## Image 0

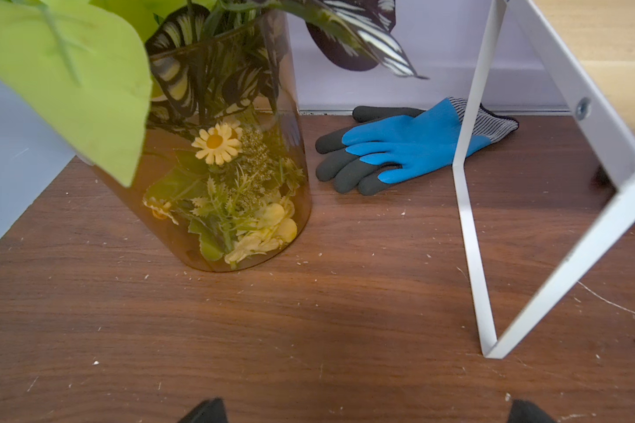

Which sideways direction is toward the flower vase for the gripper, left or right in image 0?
left
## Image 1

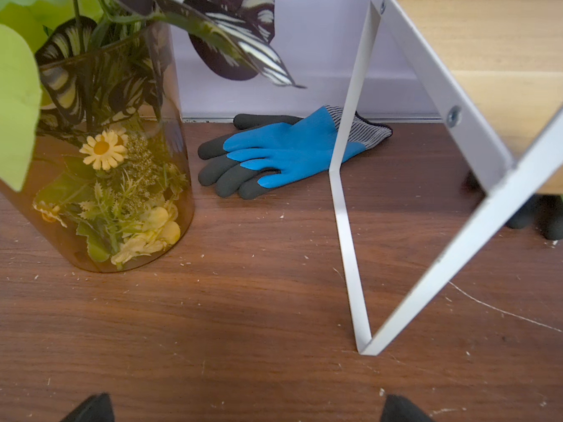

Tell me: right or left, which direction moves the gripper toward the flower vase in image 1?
left
